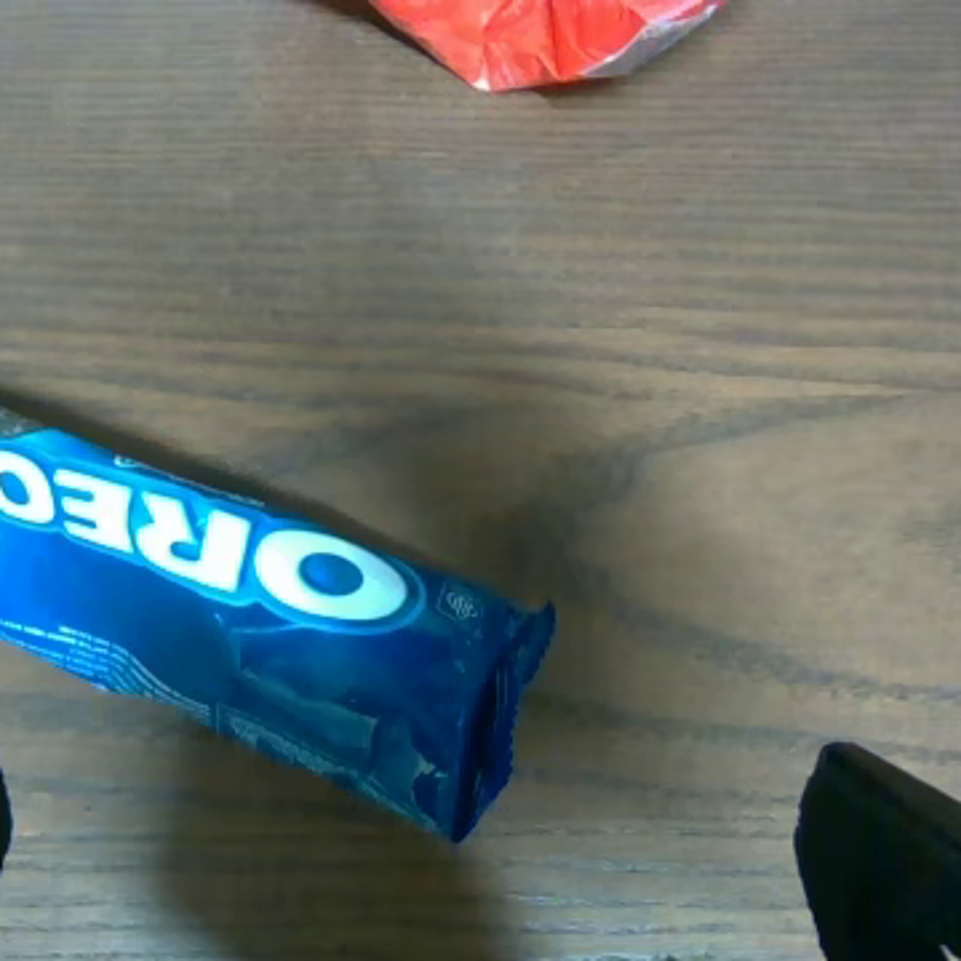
In the wrist view, the vertical jog that puts the tool tip in line with the red packet at (545, 52) is 7 centimetres up.
Relative to the gripper, the red packet at (545, 52) is on the right.
The forward distance from the fingertips along the gripper's axis to the red packet at (545, 52) is 19 centimetres.
Measured at the fingertips, my distance to the Oreo packet at (340, 655) is 6 centimetres.
